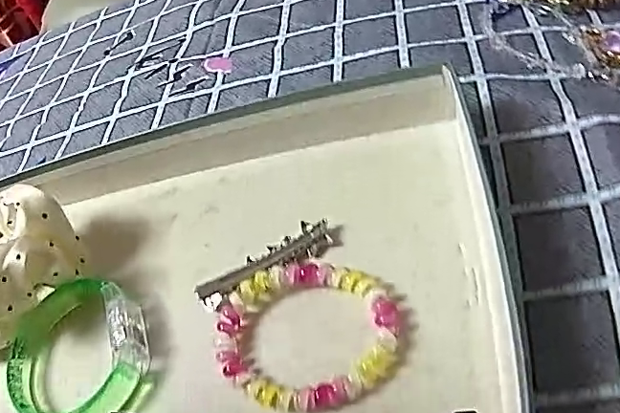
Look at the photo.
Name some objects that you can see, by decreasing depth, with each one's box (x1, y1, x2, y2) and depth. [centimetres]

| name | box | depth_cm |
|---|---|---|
| silver hair clip | [195, 219, 335, 307] | 25.1 |
| colorful beaded bracelet | [215, 261, 403, 412] | 24.2 |

